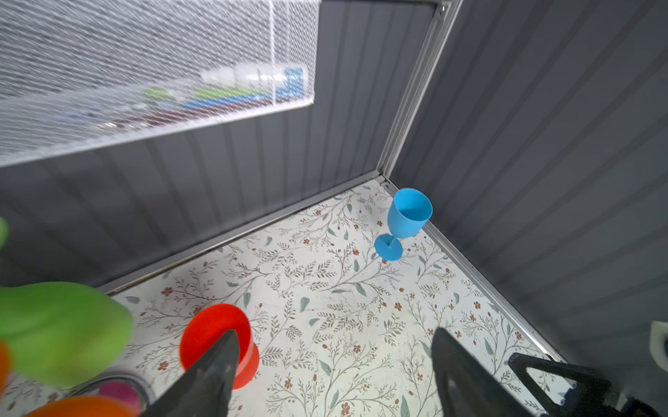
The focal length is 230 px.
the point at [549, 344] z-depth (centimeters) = 57
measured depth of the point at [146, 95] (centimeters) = 23
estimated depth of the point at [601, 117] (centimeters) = 38
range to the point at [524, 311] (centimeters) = 59
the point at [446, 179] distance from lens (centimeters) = 65
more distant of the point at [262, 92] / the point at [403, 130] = point at [403, 130]
